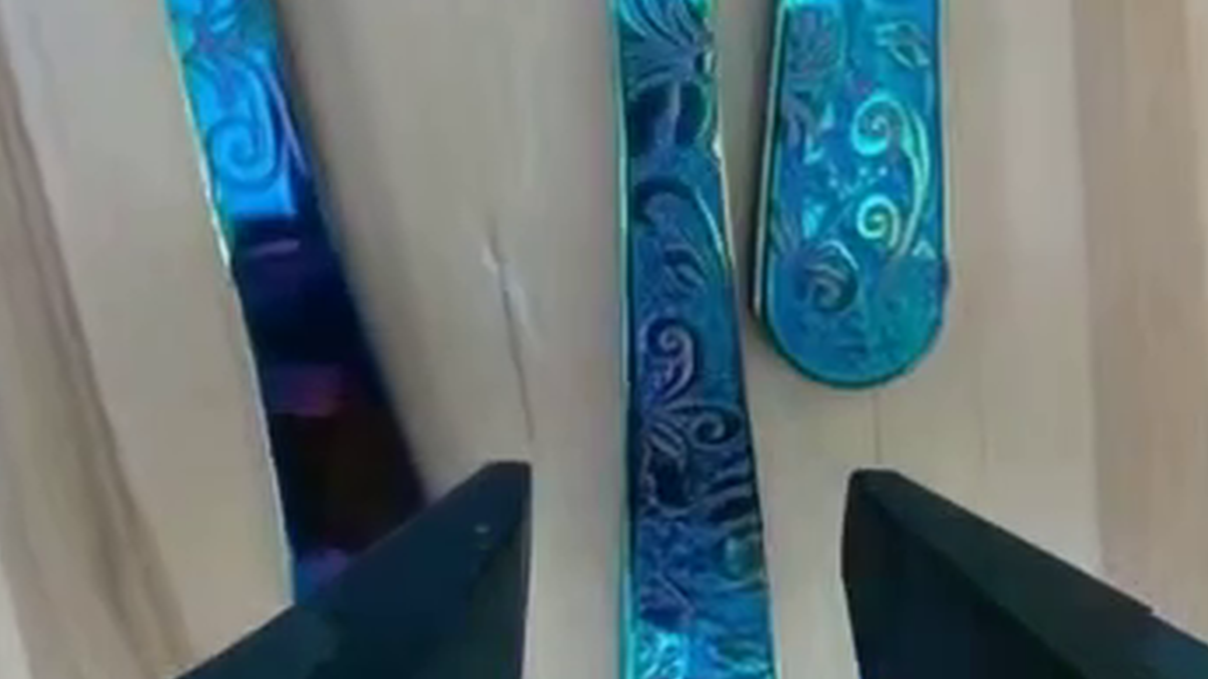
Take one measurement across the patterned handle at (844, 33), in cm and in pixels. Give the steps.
Real span ≈ 1.6 cm
Edges: (779, 33), (936, 33)
Apparent span = 936 − 779 = 157 px
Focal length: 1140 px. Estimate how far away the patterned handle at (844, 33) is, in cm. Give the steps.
Distance = focal length × real span / apparent span = 1140 × 1.6 / 157 = 11.6 cm
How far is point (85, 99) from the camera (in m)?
0.116
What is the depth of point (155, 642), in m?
0.123
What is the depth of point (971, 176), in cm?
11.8
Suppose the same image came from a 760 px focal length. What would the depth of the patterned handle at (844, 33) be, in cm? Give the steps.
Distance = focal length × real span / apparent span = 760 × 1.6 / 157 = 7.7 cm
